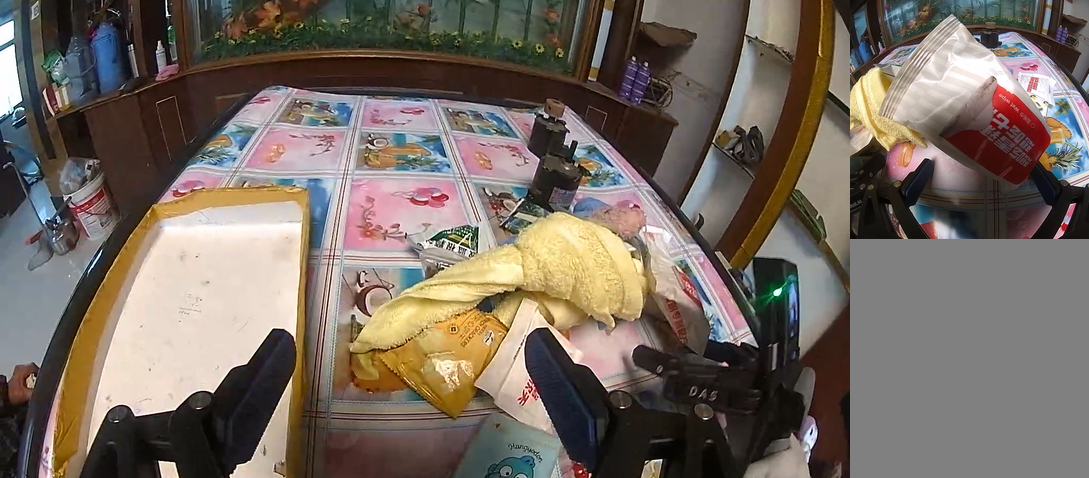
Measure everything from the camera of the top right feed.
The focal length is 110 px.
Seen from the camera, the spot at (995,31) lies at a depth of 279 millimeters.
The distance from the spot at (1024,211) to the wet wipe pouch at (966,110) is 111 millimeters.
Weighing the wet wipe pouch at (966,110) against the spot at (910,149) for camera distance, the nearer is the wet wipe pouch at (966,110).
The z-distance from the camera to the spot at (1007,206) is 81 millimeters.
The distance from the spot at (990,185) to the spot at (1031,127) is 74 millimeters.
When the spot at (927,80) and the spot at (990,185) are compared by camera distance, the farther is the spot at (990,185).
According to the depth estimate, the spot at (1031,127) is 59 millimeters from the camera.
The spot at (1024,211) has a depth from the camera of 74 millimeters.
